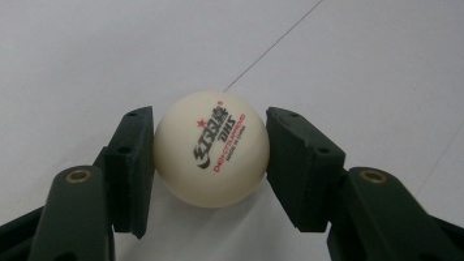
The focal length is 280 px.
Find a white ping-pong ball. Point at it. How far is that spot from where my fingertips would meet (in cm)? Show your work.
Where the fingertips would meet: pixel (203, 142), depth ≈ 10.8 cm
White ping-pong ball: pixel (211, 150), depth ≈ 9.0 cm
Ahead = object depth − fingertip depth = 9.0 − 10.8 = -1.8 cm
Right of the fingertips ≈ 0.2 cm
Down from the fingertips ≈ 0.3 cm
Total distance = √(ahead² + right² + down²) = √((-1.8)² + 0.2² + 0.3²) = 1.8 cm
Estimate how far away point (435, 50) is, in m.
0.146
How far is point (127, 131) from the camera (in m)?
0.089
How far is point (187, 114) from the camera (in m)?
0.094
